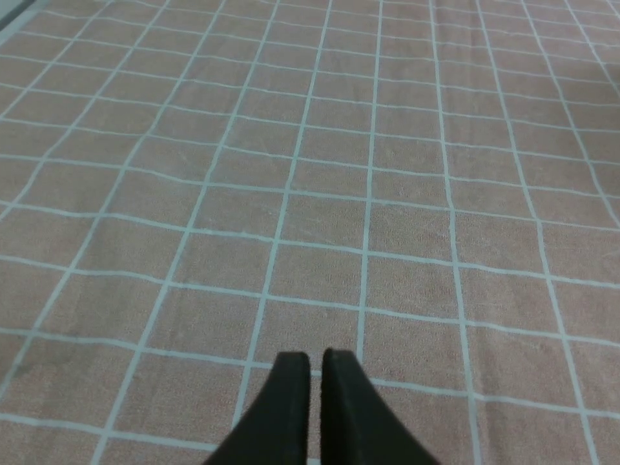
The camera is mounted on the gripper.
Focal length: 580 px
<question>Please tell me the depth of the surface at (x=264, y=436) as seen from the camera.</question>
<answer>Looks like 0.082 m.</answer>
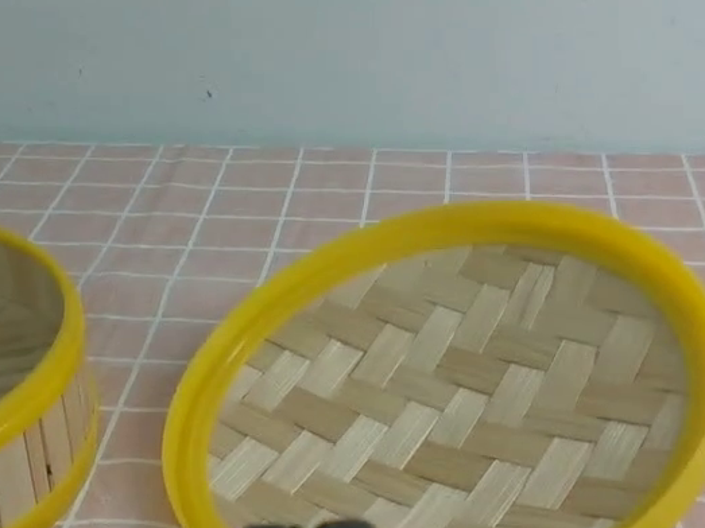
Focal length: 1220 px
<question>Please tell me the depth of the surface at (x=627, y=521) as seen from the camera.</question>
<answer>Looks like 0.436 m.</answer>
